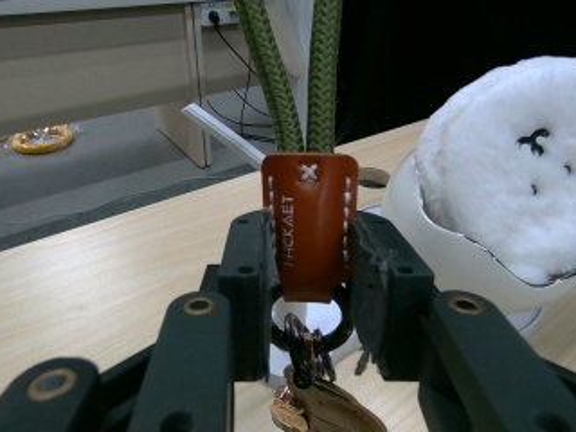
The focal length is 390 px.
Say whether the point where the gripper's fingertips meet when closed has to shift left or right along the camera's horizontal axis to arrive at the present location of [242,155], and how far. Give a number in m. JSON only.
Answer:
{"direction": "left", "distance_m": 0.028}

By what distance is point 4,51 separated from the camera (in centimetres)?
114.9

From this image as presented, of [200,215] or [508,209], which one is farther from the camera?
[200,215]

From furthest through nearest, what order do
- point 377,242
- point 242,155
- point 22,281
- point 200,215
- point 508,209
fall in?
1. point 200,215
2. point 22,281
3. point 508,209
4. point 242,155
5. point 377,242

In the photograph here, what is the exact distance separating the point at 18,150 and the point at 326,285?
6.987ft

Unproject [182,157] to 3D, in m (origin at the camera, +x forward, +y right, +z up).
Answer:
(1.845, -0.502, 0.278)

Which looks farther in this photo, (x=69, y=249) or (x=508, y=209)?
(x=69, y=249)

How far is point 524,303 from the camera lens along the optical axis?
237mm

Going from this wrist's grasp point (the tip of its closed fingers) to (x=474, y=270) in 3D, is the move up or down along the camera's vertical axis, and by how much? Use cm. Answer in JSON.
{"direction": "down", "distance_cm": 2.4}

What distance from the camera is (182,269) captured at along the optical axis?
1.067ft

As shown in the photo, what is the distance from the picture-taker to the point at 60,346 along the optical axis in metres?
0.258

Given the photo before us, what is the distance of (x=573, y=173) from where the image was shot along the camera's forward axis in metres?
0.244

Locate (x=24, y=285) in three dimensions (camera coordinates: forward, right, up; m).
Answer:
(0.303, -0.210, -0.055)

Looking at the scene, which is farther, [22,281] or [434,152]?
[22,281]

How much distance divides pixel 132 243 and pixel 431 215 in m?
0.254

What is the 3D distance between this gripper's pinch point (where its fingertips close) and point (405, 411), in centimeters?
17.4

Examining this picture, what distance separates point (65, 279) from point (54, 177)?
5.156ft

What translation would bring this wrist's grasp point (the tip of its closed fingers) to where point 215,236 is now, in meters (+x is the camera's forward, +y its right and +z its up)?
(0.250, -0.075, -0.012)

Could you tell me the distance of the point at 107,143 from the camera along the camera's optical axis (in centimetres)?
191.8

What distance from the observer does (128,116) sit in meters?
2.205

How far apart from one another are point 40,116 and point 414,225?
56.70 inches

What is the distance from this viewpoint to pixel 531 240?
23.5 centimetres

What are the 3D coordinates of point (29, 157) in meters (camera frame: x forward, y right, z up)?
(1.766, -1.198, 0.271)

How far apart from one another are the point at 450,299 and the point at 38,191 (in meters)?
1.805

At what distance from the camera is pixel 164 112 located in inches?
73.27

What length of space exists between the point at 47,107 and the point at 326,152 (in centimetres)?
149.3

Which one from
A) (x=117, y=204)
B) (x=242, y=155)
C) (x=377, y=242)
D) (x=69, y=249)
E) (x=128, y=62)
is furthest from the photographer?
(x=117, y=204)
